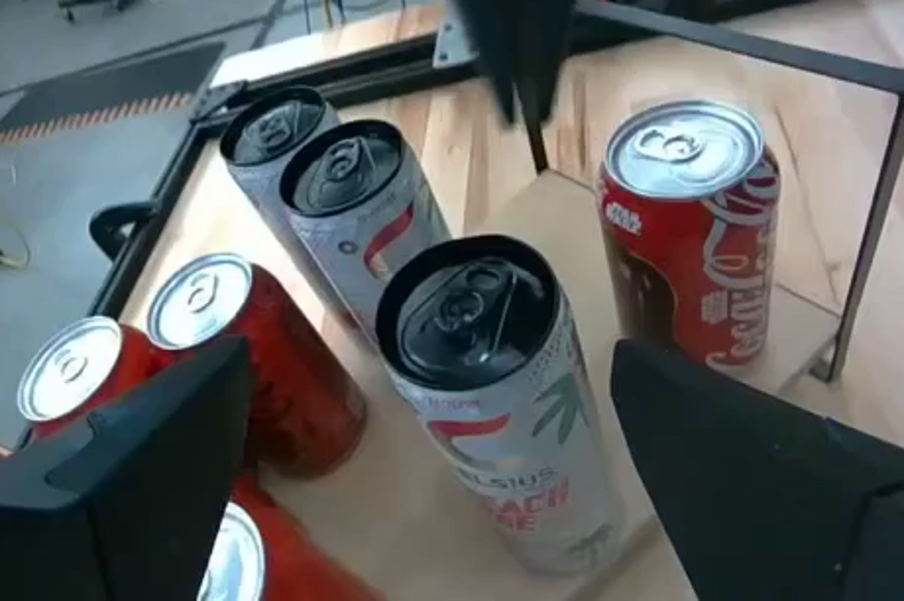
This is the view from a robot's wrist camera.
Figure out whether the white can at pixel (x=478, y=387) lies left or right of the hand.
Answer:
right
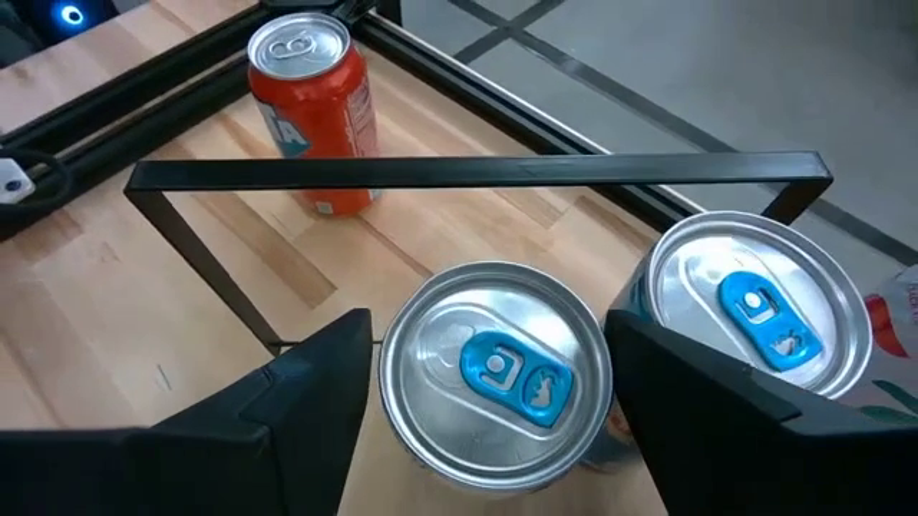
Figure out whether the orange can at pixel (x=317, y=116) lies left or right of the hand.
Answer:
left
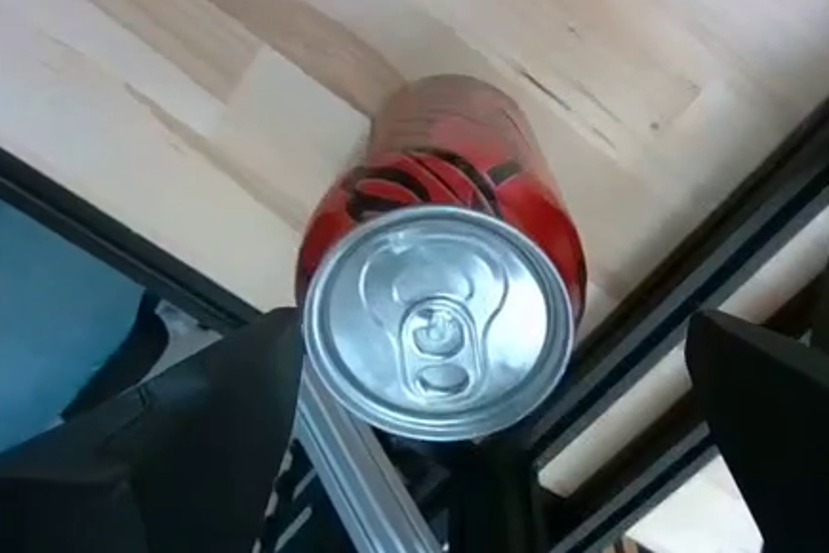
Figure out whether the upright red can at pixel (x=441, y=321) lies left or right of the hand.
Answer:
left
